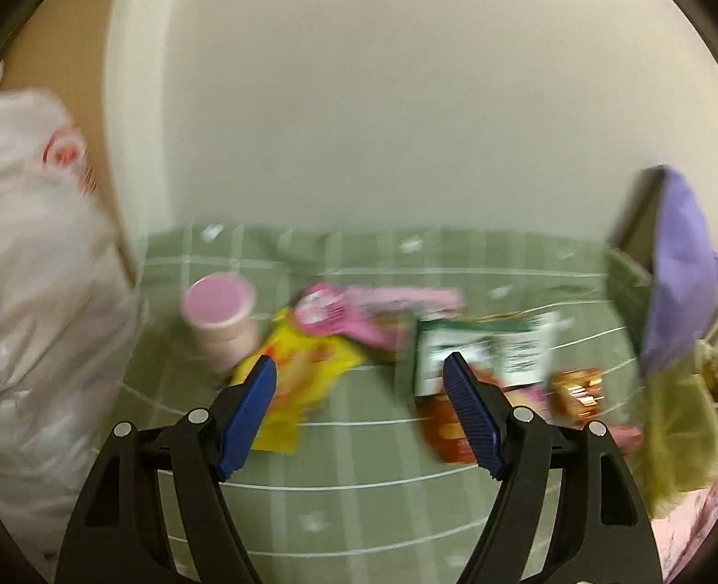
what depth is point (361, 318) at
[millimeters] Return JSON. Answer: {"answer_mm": 239}
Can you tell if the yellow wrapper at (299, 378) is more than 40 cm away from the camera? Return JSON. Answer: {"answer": false}
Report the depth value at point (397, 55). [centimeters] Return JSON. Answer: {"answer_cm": 15.2}
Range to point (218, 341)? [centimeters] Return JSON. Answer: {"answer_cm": 16.8}
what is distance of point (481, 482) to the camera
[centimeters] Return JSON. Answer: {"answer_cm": 17.1}
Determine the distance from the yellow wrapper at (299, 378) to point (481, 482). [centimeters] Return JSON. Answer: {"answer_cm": 16.9}
